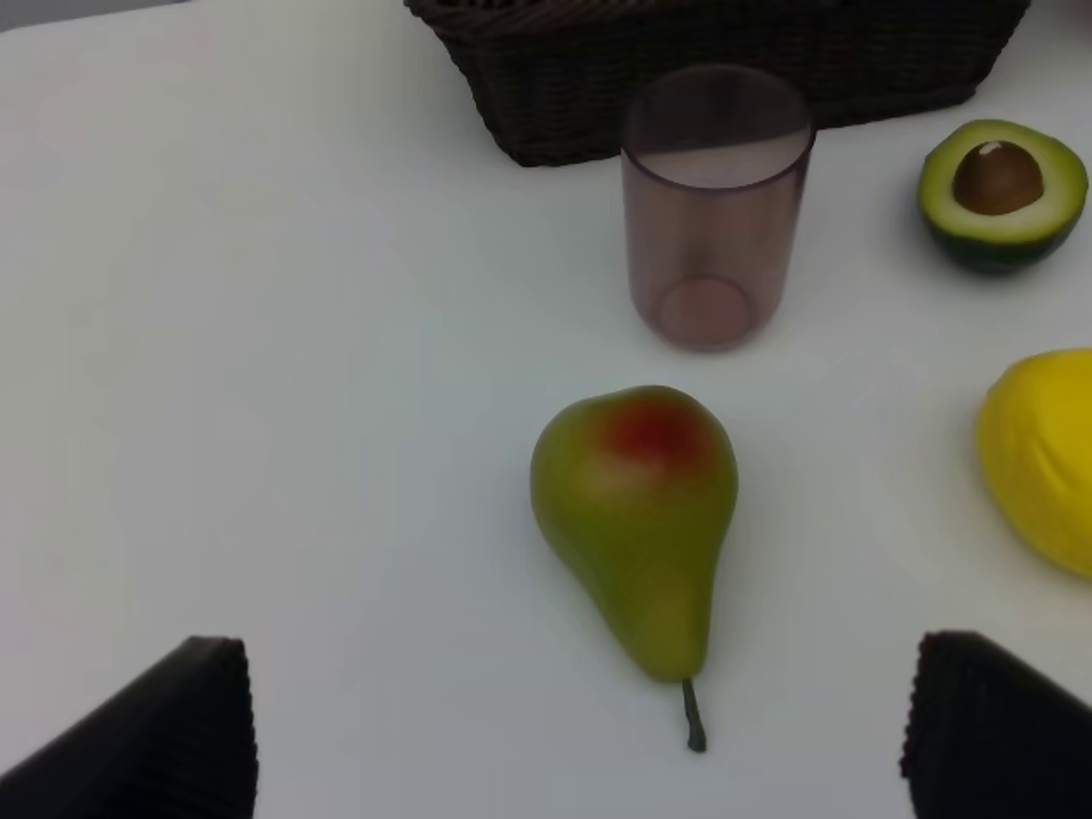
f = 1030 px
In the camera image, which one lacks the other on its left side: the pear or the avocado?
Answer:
the pear
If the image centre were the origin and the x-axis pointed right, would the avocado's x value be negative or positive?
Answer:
positive
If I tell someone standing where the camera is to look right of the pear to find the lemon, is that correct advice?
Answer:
yes
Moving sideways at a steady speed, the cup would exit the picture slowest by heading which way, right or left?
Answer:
left
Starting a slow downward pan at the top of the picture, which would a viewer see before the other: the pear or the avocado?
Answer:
the avocado
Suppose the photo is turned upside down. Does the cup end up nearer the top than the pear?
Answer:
no
